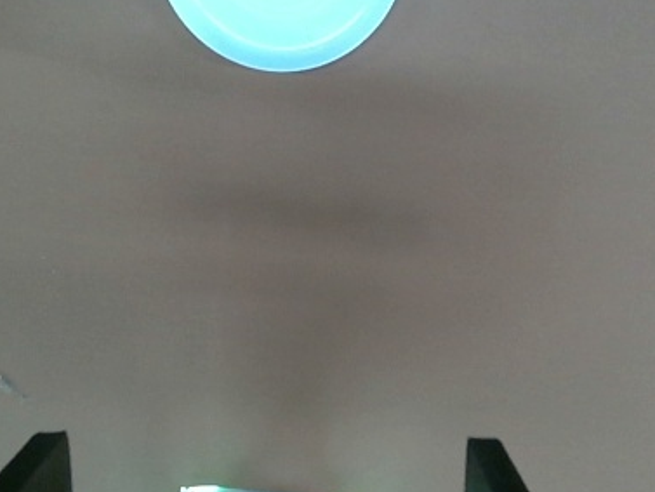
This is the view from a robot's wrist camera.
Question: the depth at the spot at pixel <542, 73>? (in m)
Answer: Approximately 0.535 meters

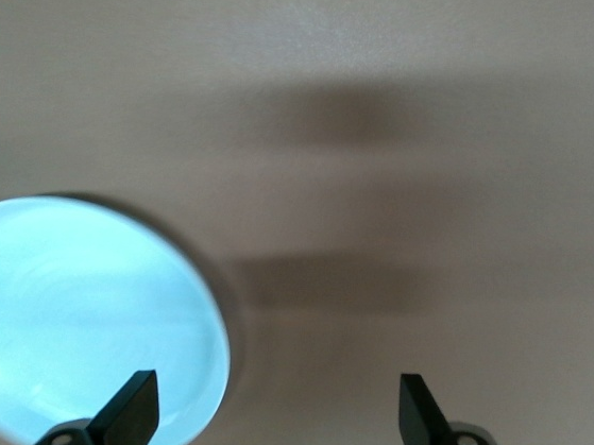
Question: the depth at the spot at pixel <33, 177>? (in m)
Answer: Approximately 0.236 meters

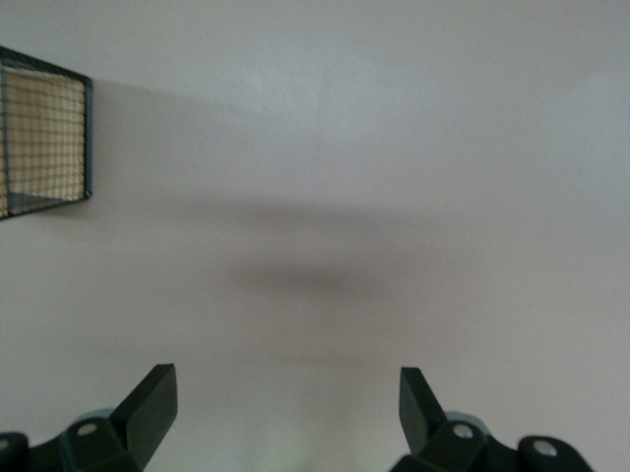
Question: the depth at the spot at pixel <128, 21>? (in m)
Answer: Approximately 0.469 meters

